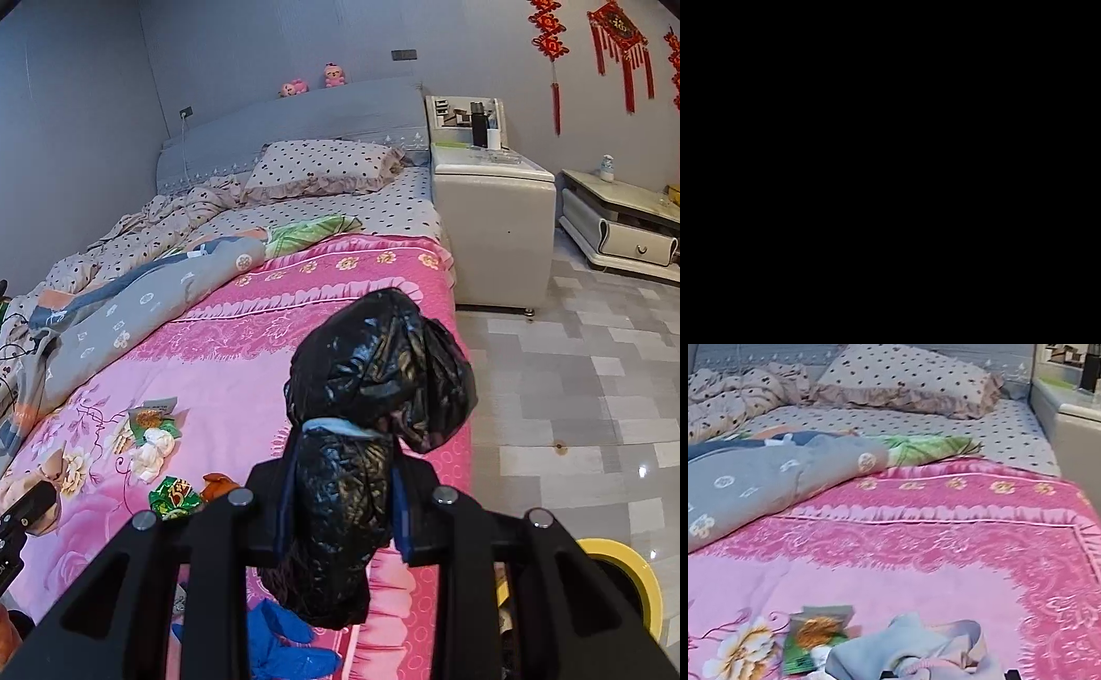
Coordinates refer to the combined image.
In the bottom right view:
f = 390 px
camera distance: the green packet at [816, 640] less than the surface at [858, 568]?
Yep
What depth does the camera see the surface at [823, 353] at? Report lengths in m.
In this image, the depth of the surface at [823, 353] is roughly 1.924 m.
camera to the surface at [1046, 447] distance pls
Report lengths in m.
From the viewpoint of this photo, the surface at [1046, 447] is 1.126 m away.
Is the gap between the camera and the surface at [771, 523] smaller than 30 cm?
Nope
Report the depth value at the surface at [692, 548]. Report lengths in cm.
The z-distance from the camera to the surface at [692, 548] is 54.8 cm.
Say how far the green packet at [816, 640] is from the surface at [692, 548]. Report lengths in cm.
The 3D distance between the green packet at [816, 640] and the surface at [692, 548] comes to 31.6 cm.
